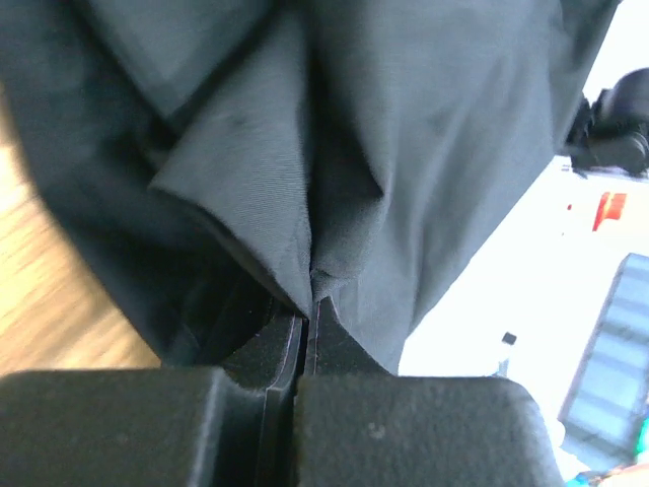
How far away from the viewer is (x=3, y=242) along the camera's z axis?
11.7 centimetres

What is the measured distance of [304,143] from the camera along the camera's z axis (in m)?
0.14

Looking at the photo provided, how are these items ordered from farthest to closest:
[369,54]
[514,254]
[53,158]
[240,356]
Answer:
[514,254]
[369,54]
[53,158]
[240,356]

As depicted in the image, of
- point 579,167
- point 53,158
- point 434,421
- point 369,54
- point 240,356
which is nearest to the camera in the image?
point 434,421

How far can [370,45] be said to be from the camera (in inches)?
5.63

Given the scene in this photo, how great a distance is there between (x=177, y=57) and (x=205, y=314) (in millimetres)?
96

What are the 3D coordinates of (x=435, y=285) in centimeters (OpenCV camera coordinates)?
(8.1, 2.8, 29.8)

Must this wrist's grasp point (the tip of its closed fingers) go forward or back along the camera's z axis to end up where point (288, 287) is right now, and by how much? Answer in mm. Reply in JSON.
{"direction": "back", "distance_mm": 34}

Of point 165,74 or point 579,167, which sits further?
point 579,167

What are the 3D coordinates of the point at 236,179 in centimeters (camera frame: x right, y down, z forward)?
(-2.6, -2.0, 11.4)

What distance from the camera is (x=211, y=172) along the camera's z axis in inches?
4.40

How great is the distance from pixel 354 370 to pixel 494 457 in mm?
49

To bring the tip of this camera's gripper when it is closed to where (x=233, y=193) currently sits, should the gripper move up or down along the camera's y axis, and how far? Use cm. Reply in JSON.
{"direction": "up", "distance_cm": 3.4}

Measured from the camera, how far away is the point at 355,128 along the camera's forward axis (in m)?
0.14

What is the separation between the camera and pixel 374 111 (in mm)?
143

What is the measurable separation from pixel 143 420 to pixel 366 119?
0.427ft

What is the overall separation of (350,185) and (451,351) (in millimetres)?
431

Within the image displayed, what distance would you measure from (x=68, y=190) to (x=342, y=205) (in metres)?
0.09

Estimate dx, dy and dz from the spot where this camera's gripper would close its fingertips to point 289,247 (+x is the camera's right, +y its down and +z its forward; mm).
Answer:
(-5, -19, -31)

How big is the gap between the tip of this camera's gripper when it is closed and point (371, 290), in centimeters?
10.9

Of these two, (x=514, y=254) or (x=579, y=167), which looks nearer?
(x=579, y=167)

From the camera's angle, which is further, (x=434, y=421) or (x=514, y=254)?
(x=514, y=254)

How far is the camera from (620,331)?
200.1 cm

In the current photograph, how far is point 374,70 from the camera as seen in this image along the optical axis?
143 mm

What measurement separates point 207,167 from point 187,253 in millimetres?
54

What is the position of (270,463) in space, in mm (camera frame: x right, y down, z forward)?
(-9, 34, 62)

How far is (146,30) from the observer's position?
0.401ft
